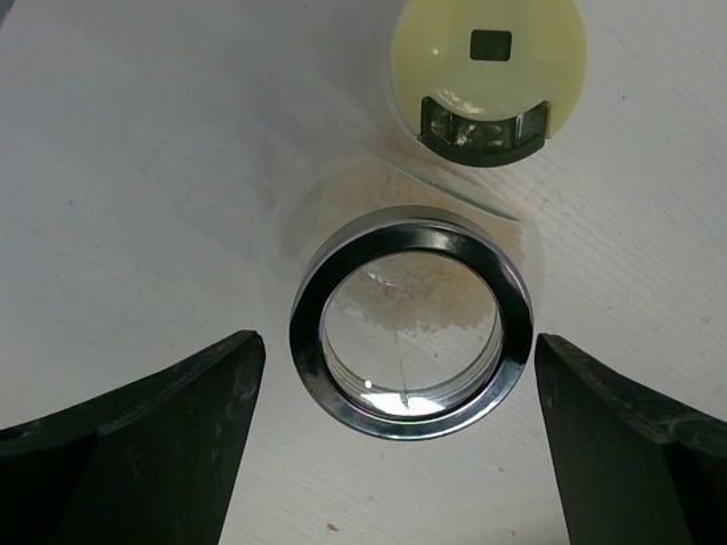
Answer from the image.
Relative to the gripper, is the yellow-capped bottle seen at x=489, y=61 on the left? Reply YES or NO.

NO.

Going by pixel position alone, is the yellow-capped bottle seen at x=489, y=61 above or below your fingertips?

Above.

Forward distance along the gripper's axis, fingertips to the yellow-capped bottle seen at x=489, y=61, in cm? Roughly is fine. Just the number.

4

